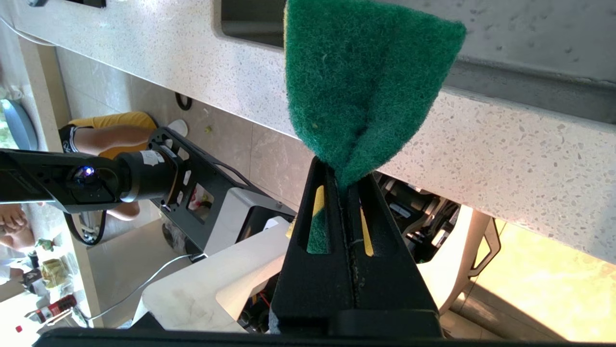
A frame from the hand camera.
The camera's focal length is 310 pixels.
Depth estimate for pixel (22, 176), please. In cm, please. 37.4 centimetres.
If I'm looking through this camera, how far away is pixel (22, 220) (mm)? 1409 millimetres.
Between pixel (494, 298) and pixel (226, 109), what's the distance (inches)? 48.5 inches.
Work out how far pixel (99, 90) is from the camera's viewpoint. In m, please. 2.566 metres.
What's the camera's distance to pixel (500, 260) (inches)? 44.4 inches.
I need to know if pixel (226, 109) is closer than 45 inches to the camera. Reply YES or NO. YES.
